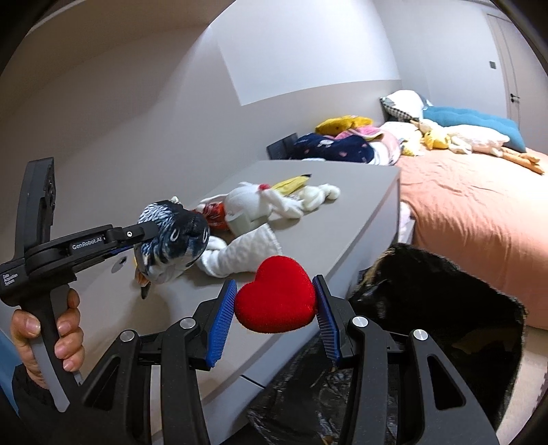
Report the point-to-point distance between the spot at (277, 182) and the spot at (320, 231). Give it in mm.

Close to 256 mm.

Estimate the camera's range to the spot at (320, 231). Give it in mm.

About 325 mm from the camera.

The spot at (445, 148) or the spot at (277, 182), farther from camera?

It would be the spot at (445, 148).

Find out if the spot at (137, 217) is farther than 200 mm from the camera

yes

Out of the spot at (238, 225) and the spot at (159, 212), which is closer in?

Looks like the spot at (159, 212).

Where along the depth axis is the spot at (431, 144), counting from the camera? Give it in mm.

It's roughly 1043 mm from the lens.

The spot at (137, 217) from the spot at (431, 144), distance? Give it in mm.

Around 1636 mm, point to point.

